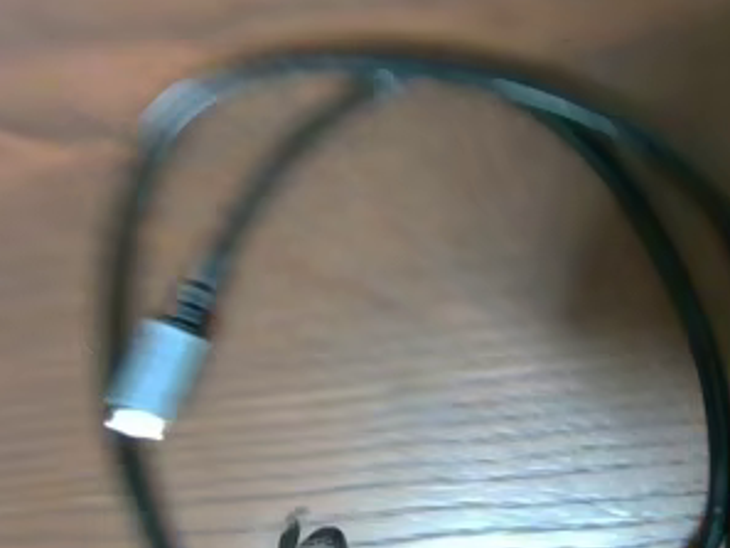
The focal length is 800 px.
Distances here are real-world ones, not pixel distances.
The point at (463, 70) and the point at (728, 492) sit about 94 millimeters from each other.
The camera sees the point at (463, 70) at a depth of 153 millimeters.
The z-distance from the camera to the point at (70, 261) is 186 millimeters.
The vector from the point at (677, 514) to the point at (70, 261) has a length of 137 millimeters.
In camera coordinates, the point at (623, 205) has a depth of 142 millimeters.
